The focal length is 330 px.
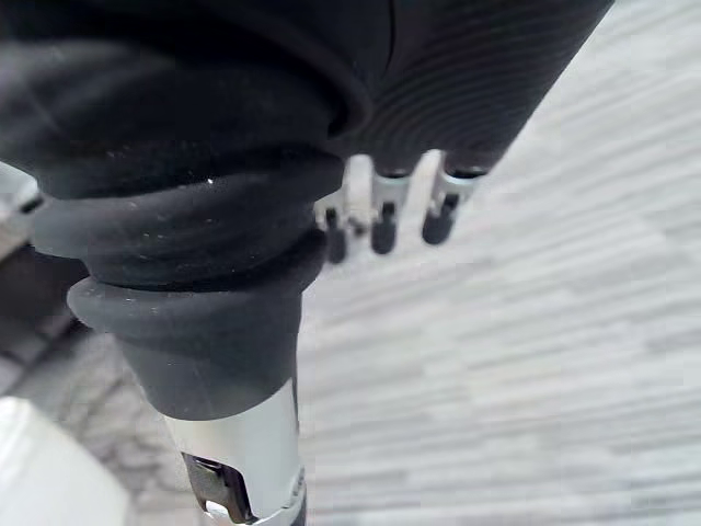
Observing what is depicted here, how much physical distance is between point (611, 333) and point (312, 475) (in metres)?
0.62

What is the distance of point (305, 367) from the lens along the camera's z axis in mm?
862

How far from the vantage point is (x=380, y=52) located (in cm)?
6.2

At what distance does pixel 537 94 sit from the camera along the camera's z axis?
0.09m

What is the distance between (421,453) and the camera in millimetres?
595

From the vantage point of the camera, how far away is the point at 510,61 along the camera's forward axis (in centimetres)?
7.1

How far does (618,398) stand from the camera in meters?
0.53

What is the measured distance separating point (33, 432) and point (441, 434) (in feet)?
2.73

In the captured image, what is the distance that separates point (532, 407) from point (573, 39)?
64.2 centimetres

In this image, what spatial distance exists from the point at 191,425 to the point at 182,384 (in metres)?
0.01

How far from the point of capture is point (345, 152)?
9.5cm

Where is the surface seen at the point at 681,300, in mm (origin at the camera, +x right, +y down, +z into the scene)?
(623, 45, 596)

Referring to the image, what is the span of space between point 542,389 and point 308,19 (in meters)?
0.69

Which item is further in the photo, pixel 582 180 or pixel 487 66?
pixel 582 180

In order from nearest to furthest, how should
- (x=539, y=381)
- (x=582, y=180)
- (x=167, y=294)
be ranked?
1. (x=167, y=294)
2. (x=539, y=381)
3. (x=582, y=180)

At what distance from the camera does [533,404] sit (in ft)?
1.89

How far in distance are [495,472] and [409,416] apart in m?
0.17

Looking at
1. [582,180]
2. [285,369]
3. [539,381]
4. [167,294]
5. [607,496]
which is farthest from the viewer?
[582,180]

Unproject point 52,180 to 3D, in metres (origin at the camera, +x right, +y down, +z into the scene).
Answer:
(-0.050, -0.017, 0.057)

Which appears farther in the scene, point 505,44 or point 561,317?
point 561,317

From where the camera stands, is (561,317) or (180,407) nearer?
(180,407)

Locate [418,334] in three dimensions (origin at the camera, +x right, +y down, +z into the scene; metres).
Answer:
(0.184, 0.139, 0.782)

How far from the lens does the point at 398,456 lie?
1.990ft
